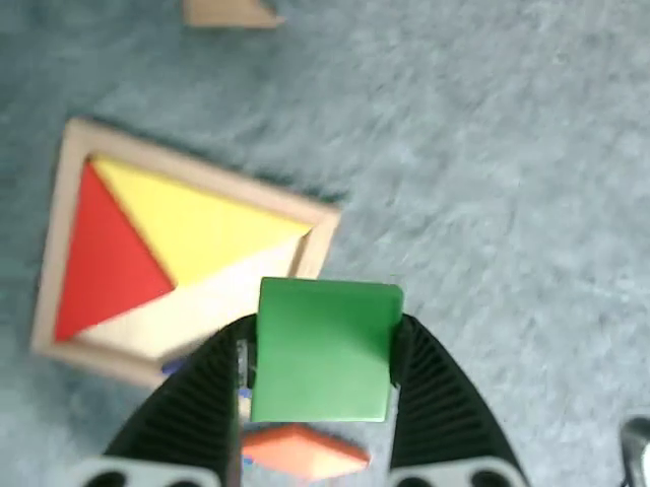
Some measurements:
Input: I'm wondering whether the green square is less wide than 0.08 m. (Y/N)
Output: Y.
